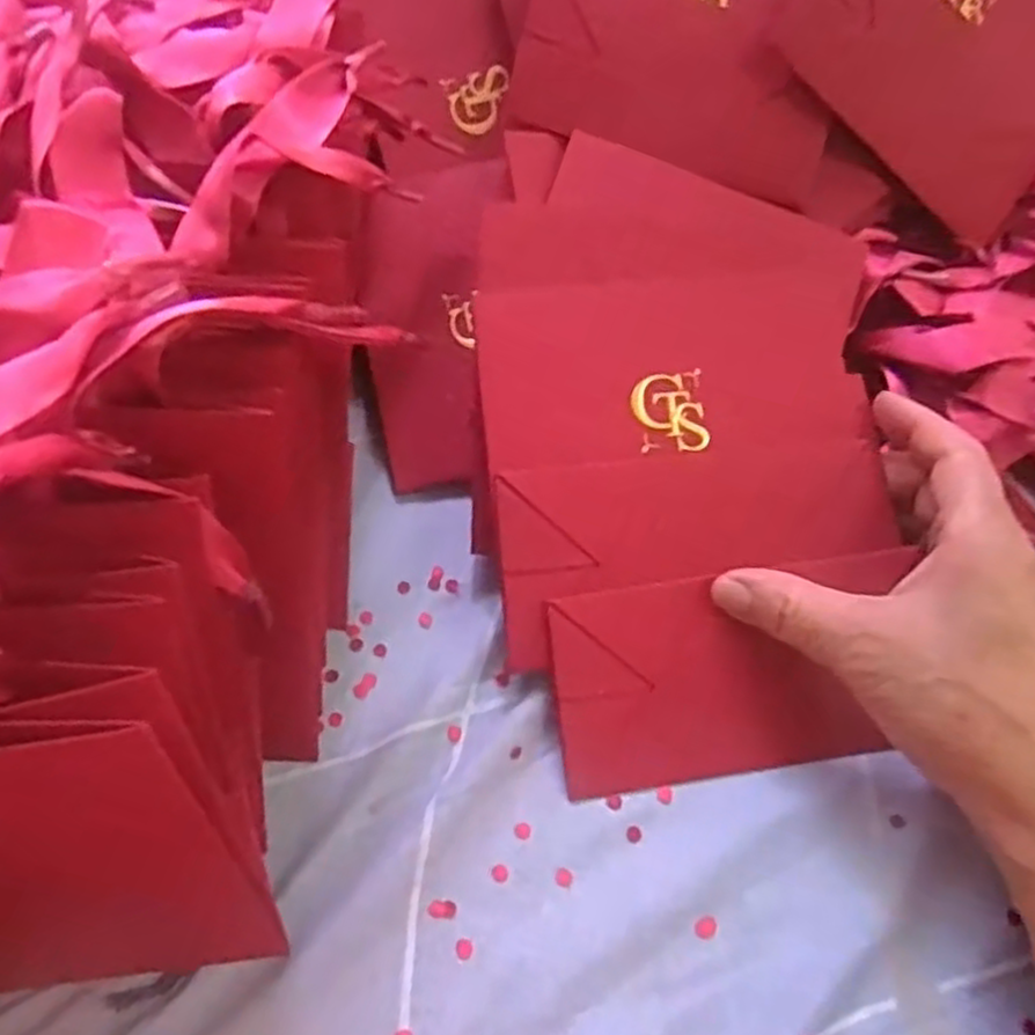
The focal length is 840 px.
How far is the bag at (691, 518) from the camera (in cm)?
30.5
